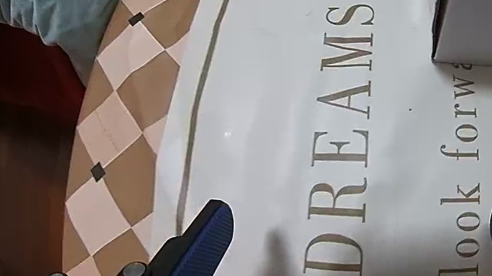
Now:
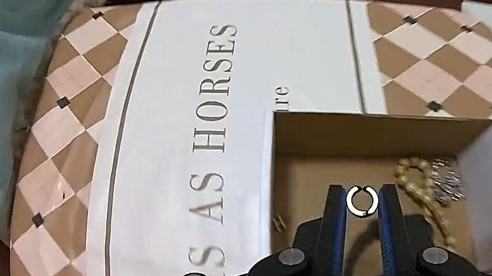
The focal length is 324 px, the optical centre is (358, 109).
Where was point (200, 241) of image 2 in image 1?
[343, 1]
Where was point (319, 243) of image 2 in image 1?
on the gripper
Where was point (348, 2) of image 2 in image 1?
out of view
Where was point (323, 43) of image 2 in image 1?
out of view
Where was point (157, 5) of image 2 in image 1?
out of view
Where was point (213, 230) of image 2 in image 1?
out of view
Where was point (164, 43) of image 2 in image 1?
out of view
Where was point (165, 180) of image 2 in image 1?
out of view
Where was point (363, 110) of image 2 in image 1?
out of view
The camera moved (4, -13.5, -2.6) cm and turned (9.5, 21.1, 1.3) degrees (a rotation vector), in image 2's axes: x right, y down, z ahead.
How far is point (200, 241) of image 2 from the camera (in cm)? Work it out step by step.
Same point in image 1: (343, 1)
Lens distortion: too large to triangulate
Estimated depth ≈ 21.0 cm
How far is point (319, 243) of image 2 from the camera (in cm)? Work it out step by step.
Same point in image 1: it moves with the camera, so can't triangulate
Estimated depth ≈ 8.0 cm
